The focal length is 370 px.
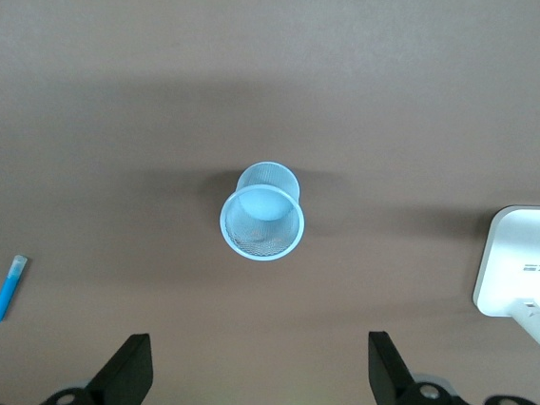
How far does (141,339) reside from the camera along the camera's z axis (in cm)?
14.4

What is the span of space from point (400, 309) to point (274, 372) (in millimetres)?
227

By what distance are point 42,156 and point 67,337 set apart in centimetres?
29.5

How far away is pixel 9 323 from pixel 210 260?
34.3 centimetres

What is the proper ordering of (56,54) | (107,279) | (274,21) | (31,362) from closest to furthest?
1. (274,21)
2. (56,54)
3. (107,279)
4. (31,362)

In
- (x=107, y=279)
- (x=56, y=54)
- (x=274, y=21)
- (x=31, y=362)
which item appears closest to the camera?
(x=274, y=21)

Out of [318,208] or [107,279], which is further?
[107,279]

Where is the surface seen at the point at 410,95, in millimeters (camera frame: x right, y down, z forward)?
(164, -125, 422)

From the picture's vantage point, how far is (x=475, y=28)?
392 mm

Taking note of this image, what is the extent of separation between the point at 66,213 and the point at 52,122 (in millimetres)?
123

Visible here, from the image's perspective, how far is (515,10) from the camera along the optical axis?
1.258 ft

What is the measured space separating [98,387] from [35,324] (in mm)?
574

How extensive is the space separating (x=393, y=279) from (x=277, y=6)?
0.381m

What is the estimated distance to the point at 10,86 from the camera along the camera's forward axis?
447 mm

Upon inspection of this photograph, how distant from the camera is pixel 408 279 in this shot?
20.21 inches

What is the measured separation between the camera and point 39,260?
1.759 feet

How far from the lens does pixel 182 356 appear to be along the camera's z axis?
588 mm

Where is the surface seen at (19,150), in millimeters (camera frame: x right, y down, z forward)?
(-317, -66, 476)

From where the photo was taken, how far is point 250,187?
1.244 ft

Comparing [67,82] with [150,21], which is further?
[67,82]

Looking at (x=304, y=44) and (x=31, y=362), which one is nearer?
(x=304, y=44)

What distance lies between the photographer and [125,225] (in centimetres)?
50.7

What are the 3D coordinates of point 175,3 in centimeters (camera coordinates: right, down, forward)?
(-10.2, -21.6, 40.2)
